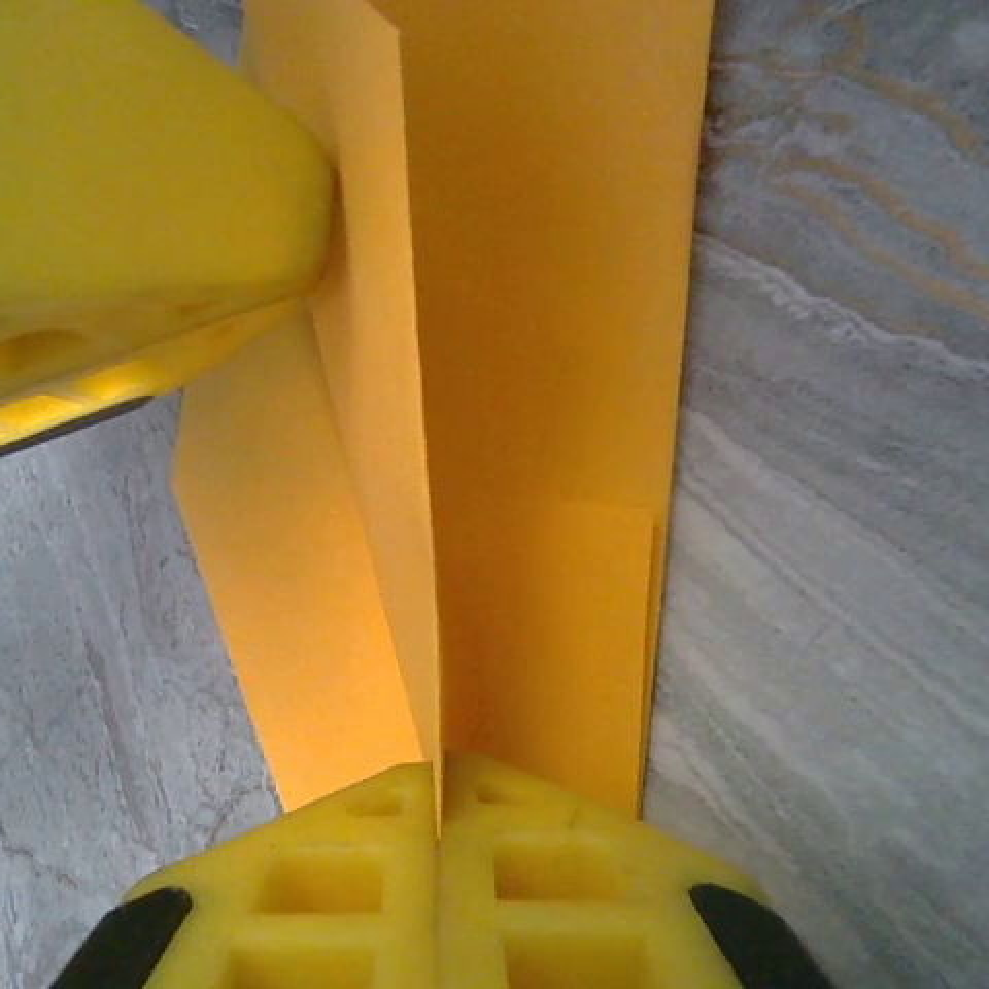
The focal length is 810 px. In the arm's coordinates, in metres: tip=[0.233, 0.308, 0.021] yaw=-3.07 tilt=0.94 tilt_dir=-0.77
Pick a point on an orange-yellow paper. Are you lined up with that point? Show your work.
Orange-yellow paper: at (514, 143)
Where the gripper would land if lowered vertically: (478, 792)
Gap right in the image ≈ 0.019 m
Gap up in the image ≈ 0.072 m
Image right, in the arm's axes = (cos(yaw), sin(yaw)) = (cos(-3.07), sin(-3.07)) = (-0.997, -0.072)
Image up, in the arm's axes = (-sin(yaw), cos(yaw)) = (0.072, -0.997)
Move = gap right × image right + gap up × image up = 0.019 × (-0.997, -0.072) + 0.072 × (0.072, -0.997) = (-0.014, -0.073) m
New position = tip + move = (0.233, 0.308) + (-0.014, -0.073) = (0.219, 0.235) m
Distance to move = √((-0.014)² + (-0.073)²) = 0.074 m
Lined up (within 0.02 m)? 0.074 ≥ 0.02, so no
